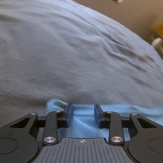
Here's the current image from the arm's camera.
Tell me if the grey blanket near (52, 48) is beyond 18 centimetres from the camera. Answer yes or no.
yes
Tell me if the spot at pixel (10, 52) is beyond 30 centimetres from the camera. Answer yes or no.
no
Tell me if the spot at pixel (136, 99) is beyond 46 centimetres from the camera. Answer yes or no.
no
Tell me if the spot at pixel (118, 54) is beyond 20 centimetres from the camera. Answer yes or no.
yes
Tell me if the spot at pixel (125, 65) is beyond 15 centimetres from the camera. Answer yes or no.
yes
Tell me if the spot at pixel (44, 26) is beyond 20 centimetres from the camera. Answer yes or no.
yes
